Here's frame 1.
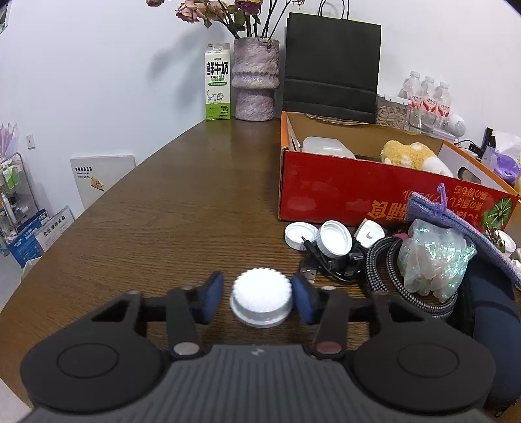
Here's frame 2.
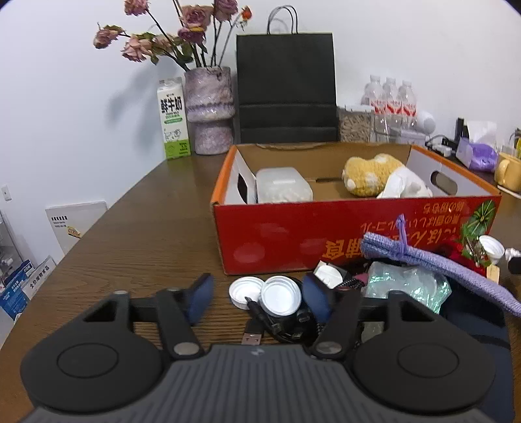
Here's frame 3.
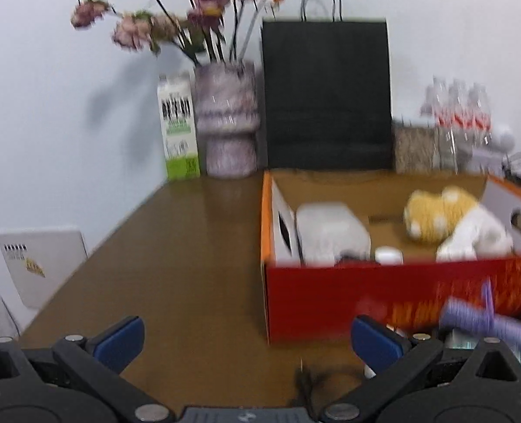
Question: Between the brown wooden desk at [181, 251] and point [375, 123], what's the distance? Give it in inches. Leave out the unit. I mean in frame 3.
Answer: 18.2

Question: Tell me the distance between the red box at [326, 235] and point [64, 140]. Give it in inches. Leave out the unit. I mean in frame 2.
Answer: 40.6

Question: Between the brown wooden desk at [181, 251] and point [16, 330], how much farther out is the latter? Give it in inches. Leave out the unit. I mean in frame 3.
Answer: 27.1

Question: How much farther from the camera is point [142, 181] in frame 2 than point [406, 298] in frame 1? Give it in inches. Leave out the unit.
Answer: 13.9

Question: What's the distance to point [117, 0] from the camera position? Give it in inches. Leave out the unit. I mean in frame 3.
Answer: 25.3

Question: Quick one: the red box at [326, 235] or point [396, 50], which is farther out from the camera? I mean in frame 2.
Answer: point [396, 50]

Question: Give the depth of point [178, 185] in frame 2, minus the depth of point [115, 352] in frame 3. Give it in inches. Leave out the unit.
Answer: 13.6

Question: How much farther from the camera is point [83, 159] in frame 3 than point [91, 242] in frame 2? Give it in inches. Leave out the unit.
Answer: 20.3

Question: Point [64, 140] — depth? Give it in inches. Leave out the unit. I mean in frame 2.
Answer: 27.8

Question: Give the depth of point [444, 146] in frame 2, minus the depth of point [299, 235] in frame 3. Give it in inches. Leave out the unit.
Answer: 11.2

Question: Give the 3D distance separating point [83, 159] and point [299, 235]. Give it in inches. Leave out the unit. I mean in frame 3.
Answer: 28.7

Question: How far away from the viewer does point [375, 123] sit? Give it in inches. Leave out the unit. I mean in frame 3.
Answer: 24.2

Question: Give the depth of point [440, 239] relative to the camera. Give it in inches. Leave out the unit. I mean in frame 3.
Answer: 13.2

